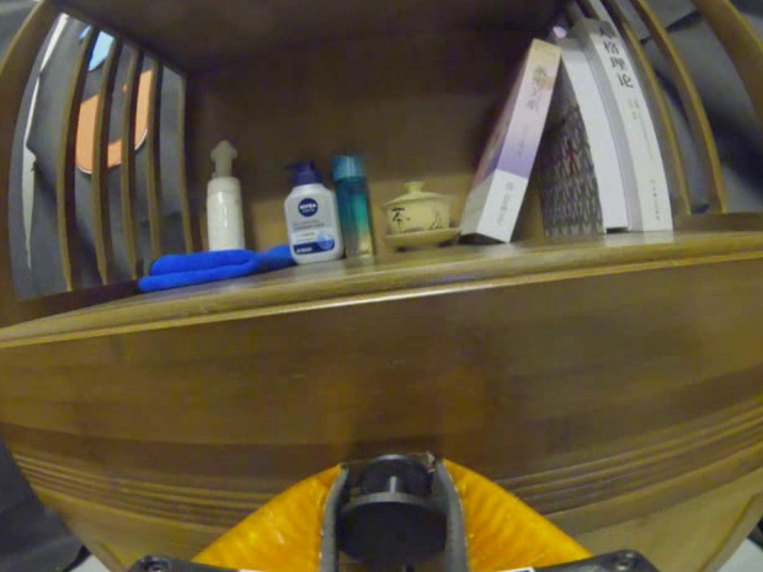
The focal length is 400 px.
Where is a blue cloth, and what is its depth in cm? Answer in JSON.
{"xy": [181, 271], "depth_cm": 34.9}
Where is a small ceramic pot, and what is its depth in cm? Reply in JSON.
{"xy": [421, 209], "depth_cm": 39.6}
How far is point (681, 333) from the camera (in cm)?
13.0
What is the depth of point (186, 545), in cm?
15.4
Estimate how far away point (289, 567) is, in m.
0.074
